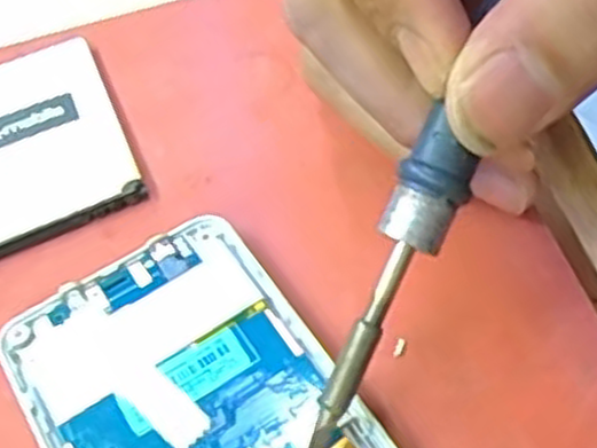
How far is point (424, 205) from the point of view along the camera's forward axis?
14.5cm

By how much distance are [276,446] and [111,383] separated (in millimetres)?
35

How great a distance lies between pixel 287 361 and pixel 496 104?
2.48 inches

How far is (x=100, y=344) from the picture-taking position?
174 millimetres

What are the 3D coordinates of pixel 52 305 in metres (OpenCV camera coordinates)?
(-0.049, 0.016, 0.182)

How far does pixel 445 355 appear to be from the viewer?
0.542 ft

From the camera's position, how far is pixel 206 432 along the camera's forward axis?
6.26 inches

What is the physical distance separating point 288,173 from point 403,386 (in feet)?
0.206

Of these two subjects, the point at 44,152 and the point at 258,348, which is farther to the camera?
the point at 44,152

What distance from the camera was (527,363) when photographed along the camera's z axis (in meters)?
0.161

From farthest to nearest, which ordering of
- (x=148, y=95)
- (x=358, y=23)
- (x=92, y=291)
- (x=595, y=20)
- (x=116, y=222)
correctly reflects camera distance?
(x=148, y=95)
(x=116, y=222)
(x=92, y=291)
(x=358, y=23)
(x=595, y=20)

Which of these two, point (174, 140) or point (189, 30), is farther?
point (189, 30)

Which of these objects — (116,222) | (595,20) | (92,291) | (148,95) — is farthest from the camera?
(148,95)

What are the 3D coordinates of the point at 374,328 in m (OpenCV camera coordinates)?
(0.013, 0.018, 0.149)

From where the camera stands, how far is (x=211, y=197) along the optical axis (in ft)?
0.664

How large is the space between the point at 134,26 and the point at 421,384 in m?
0.137

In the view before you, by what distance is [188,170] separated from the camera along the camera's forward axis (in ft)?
0.681

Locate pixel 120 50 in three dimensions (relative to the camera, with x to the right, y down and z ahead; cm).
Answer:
(-4.7, -4.7, 23.9)

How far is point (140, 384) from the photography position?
16.7 cm

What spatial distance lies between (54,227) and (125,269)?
2.7 centimetres

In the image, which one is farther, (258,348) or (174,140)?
(174,140)

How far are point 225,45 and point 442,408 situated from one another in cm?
12.1

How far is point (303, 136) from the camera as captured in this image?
0.689 feet
